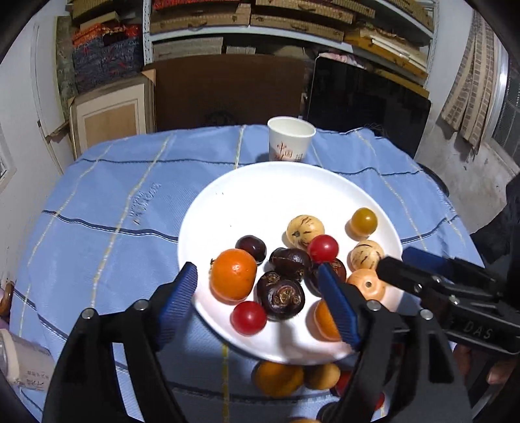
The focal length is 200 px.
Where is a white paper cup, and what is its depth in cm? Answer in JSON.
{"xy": [290, 139], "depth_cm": 25.7}
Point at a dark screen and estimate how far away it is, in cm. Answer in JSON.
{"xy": [364, 98], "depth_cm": 89.5}
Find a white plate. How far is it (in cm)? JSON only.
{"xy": [260, 195], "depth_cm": 26.9}
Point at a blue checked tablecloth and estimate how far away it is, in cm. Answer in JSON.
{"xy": [107, 208], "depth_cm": 24.2}
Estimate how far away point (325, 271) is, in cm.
10.2
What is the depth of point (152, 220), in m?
0.236
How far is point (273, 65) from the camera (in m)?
0.846
